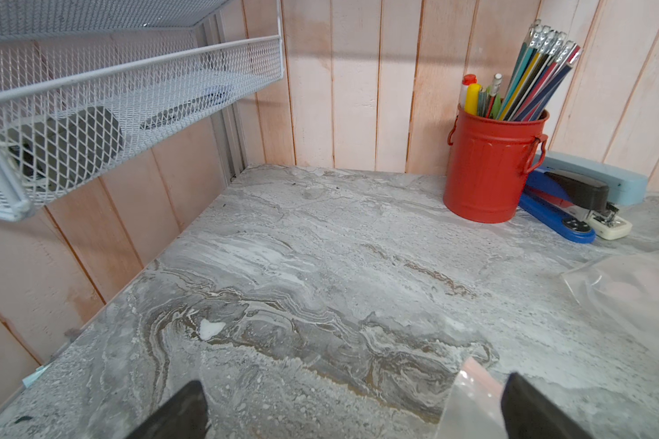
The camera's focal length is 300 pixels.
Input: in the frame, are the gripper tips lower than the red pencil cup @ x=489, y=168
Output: yes
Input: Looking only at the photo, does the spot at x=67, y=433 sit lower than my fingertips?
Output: yes
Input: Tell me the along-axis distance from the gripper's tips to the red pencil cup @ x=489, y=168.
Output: ~24.0 centimeters
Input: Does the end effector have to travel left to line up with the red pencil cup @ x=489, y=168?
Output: no
